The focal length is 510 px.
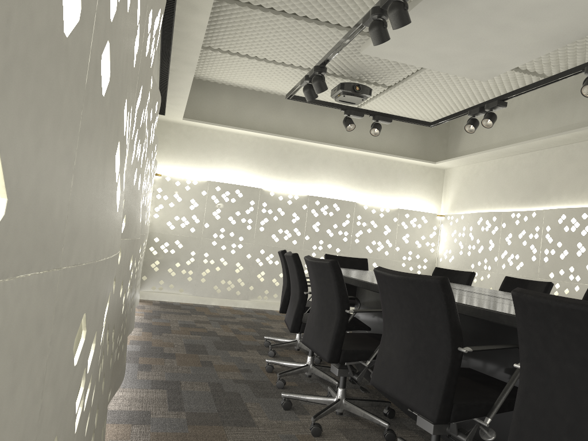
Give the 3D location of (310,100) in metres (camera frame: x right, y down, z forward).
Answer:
(0.12, -0.90, 3.79)

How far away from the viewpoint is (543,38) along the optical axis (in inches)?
116

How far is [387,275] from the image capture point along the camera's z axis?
5.85ft

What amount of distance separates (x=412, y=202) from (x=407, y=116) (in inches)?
44.3

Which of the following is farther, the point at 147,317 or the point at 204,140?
the point at 204,140

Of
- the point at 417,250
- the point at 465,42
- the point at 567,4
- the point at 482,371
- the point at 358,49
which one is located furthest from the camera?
the point at 417,250

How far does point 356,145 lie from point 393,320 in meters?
4.76

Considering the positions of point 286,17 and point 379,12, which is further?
point 286,17

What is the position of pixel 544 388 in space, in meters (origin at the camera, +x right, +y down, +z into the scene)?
(0.63, 0.42, 1.28)

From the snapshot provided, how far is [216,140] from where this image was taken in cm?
592

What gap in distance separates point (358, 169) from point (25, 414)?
6.16m

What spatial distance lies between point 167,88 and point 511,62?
9.05 feet

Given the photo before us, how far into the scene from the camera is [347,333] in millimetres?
2620

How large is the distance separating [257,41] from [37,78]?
4330 millimetres

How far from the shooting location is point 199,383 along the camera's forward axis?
8.97ft

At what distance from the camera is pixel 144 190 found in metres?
2.60

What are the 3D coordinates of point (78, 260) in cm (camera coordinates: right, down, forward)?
(-19, 3, 45)

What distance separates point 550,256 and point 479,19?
2.70 metres

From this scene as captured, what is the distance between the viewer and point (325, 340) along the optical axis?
2.28m

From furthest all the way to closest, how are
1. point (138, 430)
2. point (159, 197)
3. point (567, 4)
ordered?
point (159, 197), point (567, 4), point (138, 430)

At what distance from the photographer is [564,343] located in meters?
1.21

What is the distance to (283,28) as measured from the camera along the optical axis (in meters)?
4.04

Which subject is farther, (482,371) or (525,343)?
(482,371)
